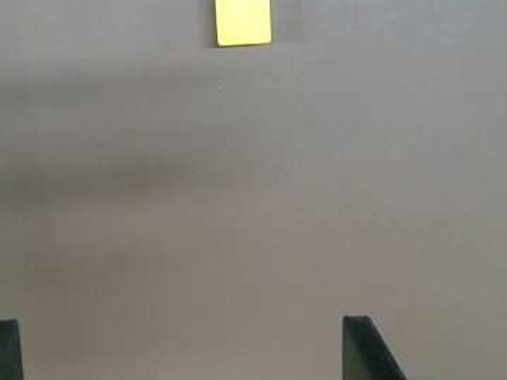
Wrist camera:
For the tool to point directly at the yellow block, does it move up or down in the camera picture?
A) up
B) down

A)

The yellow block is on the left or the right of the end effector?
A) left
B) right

B)

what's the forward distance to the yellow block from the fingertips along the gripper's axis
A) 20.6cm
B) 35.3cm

B)

